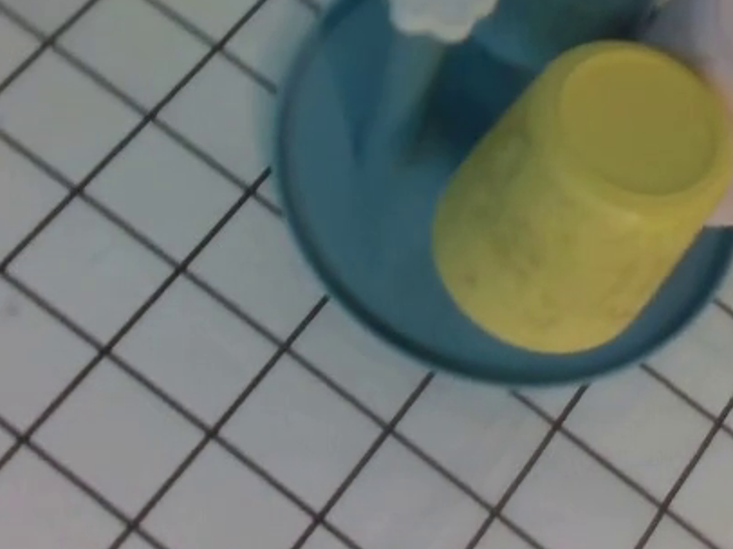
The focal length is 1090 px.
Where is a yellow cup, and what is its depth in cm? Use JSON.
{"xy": [587, 199], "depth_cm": 28.1}
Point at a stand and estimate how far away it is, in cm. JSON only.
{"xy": [338, 181], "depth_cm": 42.3}
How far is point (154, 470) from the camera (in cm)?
38.3
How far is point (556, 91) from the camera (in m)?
0.29
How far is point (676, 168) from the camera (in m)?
0.28
